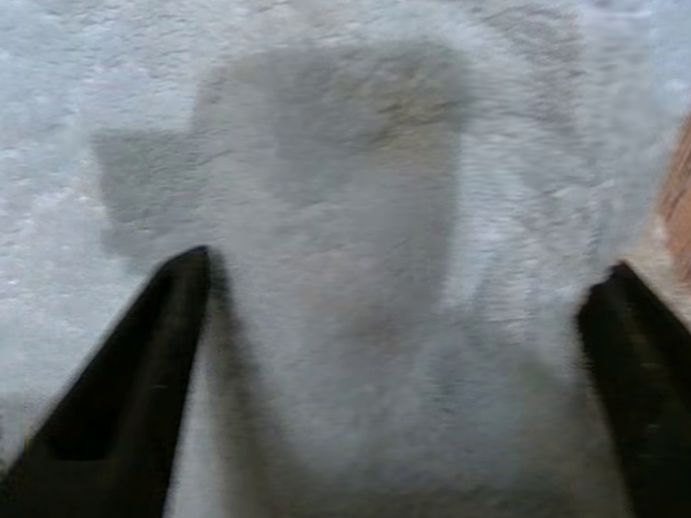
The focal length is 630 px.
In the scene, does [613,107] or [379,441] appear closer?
[613,107]

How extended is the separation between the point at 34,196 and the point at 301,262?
0.054 m

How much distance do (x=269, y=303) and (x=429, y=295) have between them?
3.1 cm

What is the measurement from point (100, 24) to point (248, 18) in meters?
0.029

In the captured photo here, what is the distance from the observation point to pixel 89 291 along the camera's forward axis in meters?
0.125

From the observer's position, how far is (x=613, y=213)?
11.6 centimetres

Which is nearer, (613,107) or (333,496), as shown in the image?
(613,107)

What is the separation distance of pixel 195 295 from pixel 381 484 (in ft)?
0.186

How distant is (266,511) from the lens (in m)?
0.134

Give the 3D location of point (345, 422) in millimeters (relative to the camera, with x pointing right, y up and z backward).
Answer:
(-1, -34, -127)

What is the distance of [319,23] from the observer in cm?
10.9

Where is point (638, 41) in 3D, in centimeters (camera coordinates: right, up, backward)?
(4.9, 3.6, -10.6)

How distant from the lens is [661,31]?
0.351ft

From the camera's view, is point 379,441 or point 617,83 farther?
point 379,441

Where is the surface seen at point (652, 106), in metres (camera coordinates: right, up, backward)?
(0.054, 0.027, -0.112)

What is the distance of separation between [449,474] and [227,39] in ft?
0.317

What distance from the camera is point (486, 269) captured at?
0.368 feet

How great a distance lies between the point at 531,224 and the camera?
11.0cm

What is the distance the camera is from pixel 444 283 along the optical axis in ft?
0.370

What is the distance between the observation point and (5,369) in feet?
0.421
